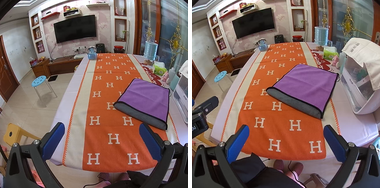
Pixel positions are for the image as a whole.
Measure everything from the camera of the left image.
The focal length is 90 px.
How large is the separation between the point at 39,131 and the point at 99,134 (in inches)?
52.22

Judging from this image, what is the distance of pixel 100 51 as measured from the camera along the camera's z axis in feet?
6.438

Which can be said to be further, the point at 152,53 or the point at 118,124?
the point at 152,53

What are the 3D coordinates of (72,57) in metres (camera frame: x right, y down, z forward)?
(-0.595, -0.978, 2.204)

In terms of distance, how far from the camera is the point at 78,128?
369 mm

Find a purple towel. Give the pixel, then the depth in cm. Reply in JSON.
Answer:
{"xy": [145, 97], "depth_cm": 45.3}

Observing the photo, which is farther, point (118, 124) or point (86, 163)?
point (118, 124)

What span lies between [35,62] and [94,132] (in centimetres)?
258.1

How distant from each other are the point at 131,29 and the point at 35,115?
273.1 centimetres

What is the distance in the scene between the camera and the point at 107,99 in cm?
48.0

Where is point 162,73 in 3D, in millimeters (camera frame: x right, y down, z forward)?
(603, -191, 602)

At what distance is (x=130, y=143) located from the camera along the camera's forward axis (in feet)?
0.948

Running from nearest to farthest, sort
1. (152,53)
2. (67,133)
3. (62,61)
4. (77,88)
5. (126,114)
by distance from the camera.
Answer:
(67,133) → (126,114) → (77,88) → (152,53) → (62,61)

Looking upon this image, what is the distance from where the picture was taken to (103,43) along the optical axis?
2052mm

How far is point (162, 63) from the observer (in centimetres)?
60.8

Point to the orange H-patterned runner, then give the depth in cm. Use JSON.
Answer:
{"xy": [101, 130], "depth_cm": 35.1}

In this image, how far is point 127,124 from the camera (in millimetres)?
356

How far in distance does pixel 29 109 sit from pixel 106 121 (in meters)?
1.870

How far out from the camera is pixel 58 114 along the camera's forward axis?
17.19 inches
